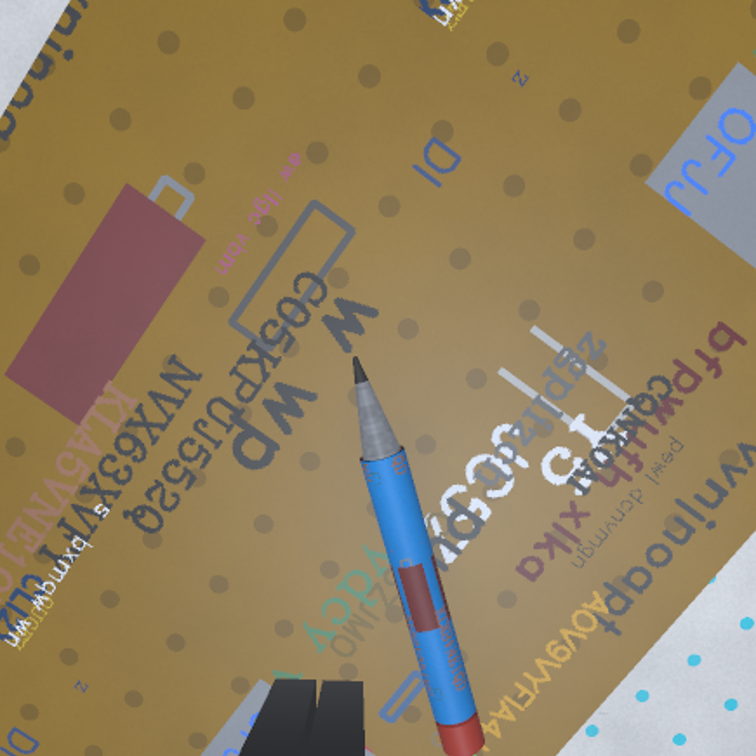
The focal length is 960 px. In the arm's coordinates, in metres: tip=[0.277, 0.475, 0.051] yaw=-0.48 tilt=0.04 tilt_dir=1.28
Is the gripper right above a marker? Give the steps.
Marker: at (416, 576)
Going straight down, the gripper lands at: (359, 477)
Offset right in the picture ≈ 0.015 m
Offset up in the picture ≈ -0.022 m
Picture right, in the arm's axes = (cos(yaw), sin(yaw)) = (cos(-0.48), sin(-0.48)) = (0.887, -0.462)
Picture up, in the arm's axes = (-sin(yaw), cos(yaw)) = (0.462, 0.887)
Move = offset right × picture right + offset up × picture up = 0.015 × (0.887, -0.462) + (-0.022) × (0.462, 0.887) = (0.003, -0.026) m
Goal = tip + move = (0.277, 0.475) + (0.003, -0.026) = (0.280, 0.449) m
Distance to move = √(0.003² + (-0.026)²) = 0.026 m
Lined up (within 0.02 m)? 0.026 ≥ 0.02, so no
